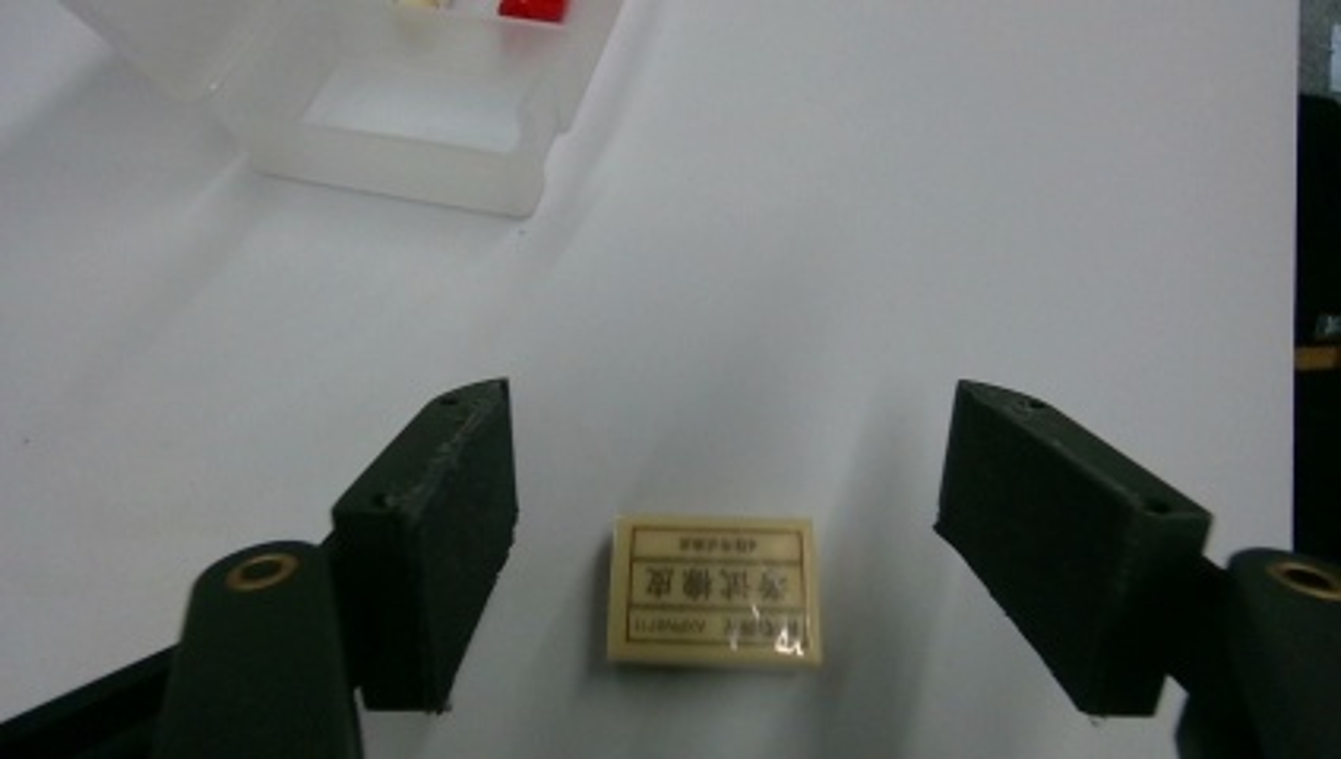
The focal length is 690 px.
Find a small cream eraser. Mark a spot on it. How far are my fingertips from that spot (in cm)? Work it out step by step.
Where the fingertips would meet: at (729, 425), depth: about 11.4 cm
Small cream eraser: at (713, 586), depth: about 10.8 cm
Ahead = object depth - fingertip depth = 10.8 - 11.4 = -0.6 cm
Right of the fingertips: about -0.3 cm
Down from the fingertips: about 2.5 cm
Distance = sqrt(ahead^2 + right^2 + down^2) = sqrt((-0.6)^2 + (-0.3)^2 + 2.5^2) = 2.6 cm
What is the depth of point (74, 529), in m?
0.13
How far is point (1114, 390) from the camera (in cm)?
13.6
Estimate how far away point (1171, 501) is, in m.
0.07
